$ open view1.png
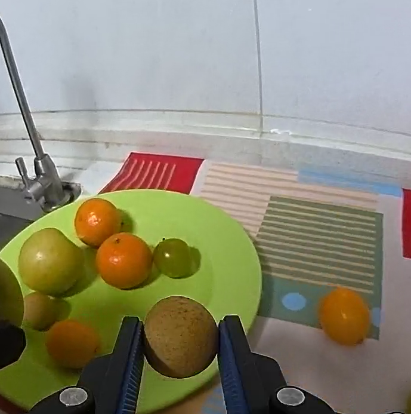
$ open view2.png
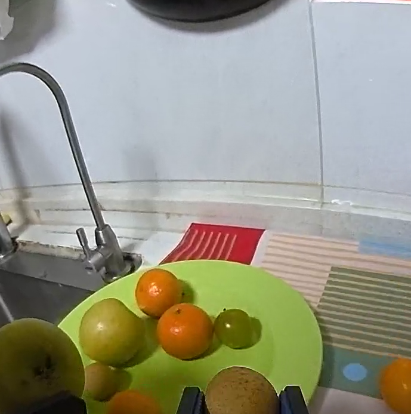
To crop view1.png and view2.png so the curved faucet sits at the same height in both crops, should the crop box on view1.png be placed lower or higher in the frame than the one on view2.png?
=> higher
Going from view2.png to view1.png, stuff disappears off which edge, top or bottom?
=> top
